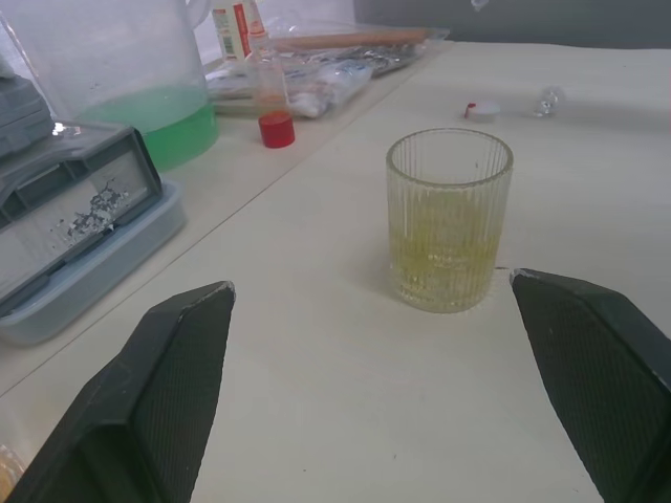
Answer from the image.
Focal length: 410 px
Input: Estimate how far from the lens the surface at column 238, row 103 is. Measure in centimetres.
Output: about 51.6 centimetres
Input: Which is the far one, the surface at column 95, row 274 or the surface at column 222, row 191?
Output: the surface at column 222, row 191
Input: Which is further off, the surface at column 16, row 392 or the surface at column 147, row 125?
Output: the surface at column 147, row 125
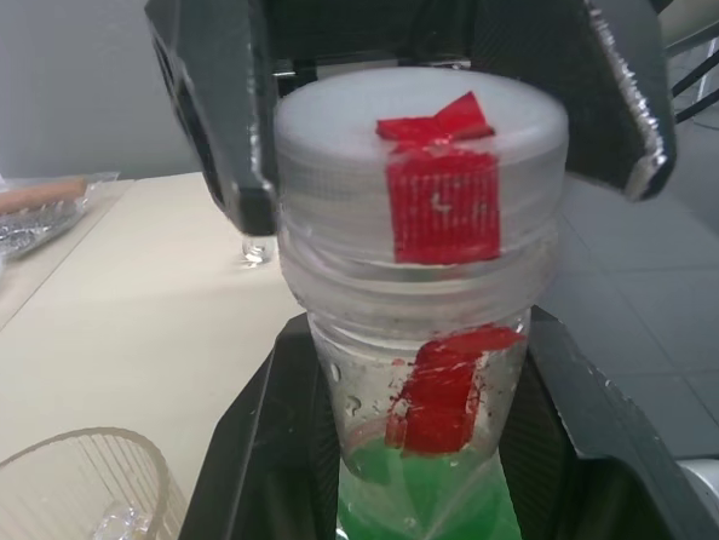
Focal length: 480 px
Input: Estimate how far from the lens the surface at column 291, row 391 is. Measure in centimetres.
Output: about 6.0 centimetres
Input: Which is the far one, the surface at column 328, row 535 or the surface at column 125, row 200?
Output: the surface at column 125, row 200
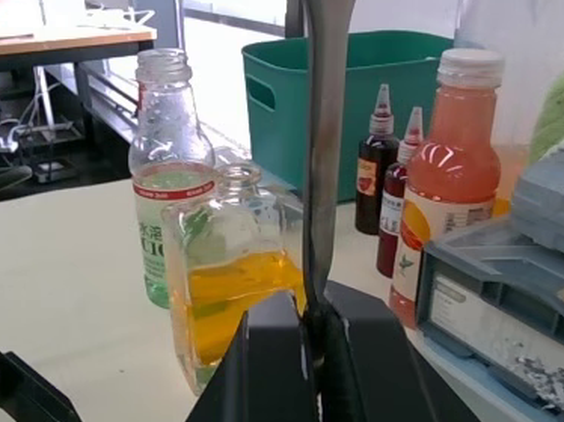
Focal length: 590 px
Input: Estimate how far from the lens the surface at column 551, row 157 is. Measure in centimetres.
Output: about 37.6 centimetres
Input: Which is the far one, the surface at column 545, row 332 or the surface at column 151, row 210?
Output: the surface at column 151, row 210
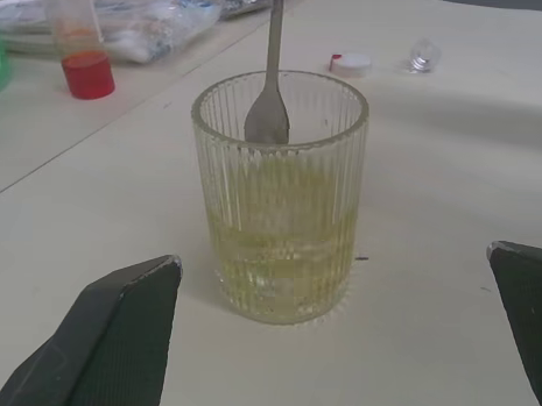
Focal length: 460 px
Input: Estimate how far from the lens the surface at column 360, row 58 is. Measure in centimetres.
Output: about 42.5 centimetres
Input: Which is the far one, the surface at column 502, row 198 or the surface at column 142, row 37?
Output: the surface at column 142, row 37
